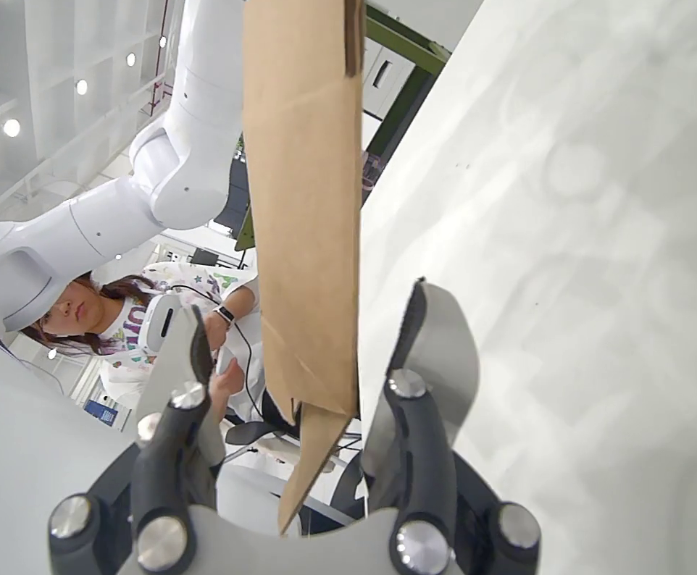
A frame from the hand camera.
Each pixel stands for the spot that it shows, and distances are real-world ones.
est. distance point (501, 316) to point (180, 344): 9.3 inches
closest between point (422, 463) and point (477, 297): point (422, 463)
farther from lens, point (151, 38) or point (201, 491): point (151, 38)
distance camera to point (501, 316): 10.5 inches
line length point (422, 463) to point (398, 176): 20.4 inches
